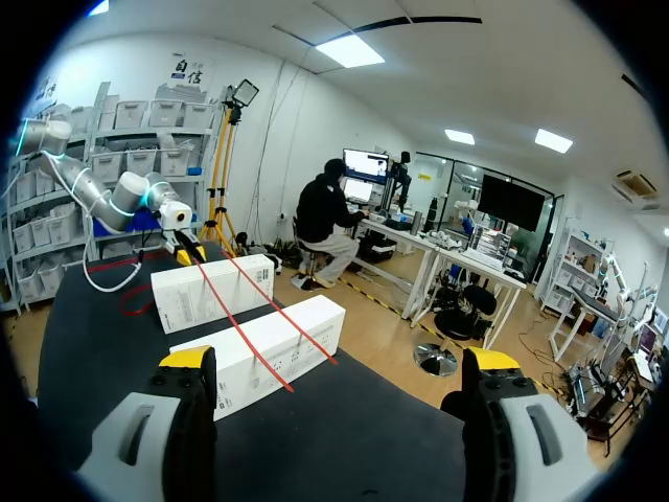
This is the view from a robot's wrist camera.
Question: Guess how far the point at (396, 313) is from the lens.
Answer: 2.03 m or so.

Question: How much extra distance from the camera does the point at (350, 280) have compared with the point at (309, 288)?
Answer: The gap is 0.36 m.

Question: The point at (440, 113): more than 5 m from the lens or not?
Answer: no

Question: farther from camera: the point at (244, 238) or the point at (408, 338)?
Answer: That would be the point at (244, 238).

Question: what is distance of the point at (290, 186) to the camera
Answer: That's 2.95 m.

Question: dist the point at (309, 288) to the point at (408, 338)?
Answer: That's roughly 1.04 m.

